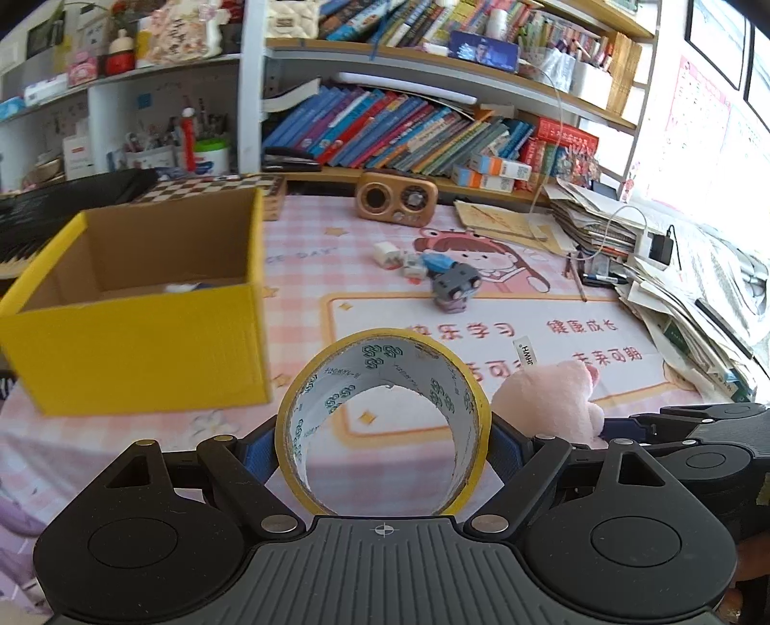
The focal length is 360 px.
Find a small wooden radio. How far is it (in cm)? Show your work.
Position in the image: (389, 196)
Edge pixels: (356, 191), (436, 204)
Size in the image = sqrt((436 - 356)^2 + (204 - 191)^2) = 81 px
Physical size: about 13.8 cm
Distance from the camera = focal length * physical size / size in the image = 360 * 13.8 / 81 = 61.3 cm
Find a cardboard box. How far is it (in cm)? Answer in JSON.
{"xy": [95, 337], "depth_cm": 19.1}
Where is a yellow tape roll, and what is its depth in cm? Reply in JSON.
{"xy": [383, 356], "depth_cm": 15.3}
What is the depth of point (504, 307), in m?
0.456
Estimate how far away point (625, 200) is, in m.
0.783
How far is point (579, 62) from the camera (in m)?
0.553
